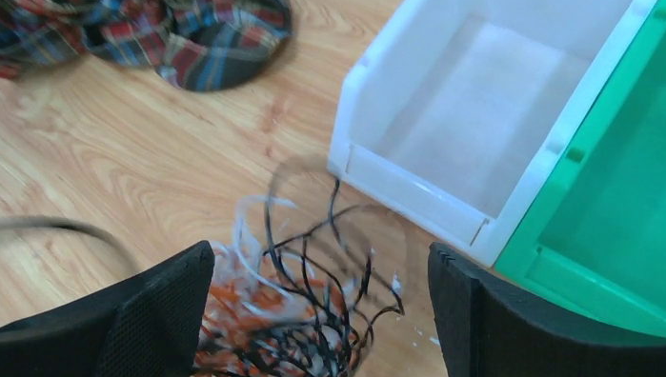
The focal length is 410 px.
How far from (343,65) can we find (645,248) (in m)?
0.245

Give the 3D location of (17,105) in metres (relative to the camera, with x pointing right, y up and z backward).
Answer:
(-0.322, 0.085, -0.420)

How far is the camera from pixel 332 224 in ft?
0.960

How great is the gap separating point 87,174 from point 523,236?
1.167ft

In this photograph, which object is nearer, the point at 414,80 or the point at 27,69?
the point at 414,80

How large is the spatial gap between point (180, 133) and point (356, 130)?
0.572ft

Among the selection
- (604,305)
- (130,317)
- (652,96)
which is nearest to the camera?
(130,317)

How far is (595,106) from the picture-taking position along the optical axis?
0.196 meters

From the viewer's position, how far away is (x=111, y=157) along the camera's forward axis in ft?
1.199

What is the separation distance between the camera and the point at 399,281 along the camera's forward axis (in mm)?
267

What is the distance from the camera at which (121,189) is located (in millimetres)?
350

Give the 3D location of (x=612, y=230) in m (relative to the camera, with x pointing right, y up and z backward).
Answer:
(0.169, -0.026, -0.244)

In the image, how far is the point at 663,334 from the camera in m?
0.189

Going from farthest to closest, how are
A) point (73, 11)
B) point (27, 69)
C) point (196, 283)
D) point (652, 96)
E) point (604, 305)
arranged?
point (27, 69)
point (73, 11)
point (652, 96)
point (604, 305)
point (196, 283)

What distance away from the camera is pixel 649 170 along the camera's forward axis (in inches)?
9.87

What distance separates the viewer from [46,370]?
0.063 m

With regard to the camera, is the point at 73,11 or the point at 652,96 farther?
the point at 73,11

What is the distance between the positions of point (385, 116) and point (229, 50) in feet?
0.491

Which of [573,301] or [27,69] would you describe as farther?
[27,69]

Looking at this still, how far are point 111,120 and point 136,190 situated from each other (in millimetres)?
84

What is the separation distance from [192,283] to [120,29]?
33.0cm

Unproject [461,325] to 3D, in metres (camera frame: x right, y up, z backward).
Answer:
(0.034, -0.036, -0.106)

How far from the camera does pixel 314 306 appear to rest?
10.80 inches
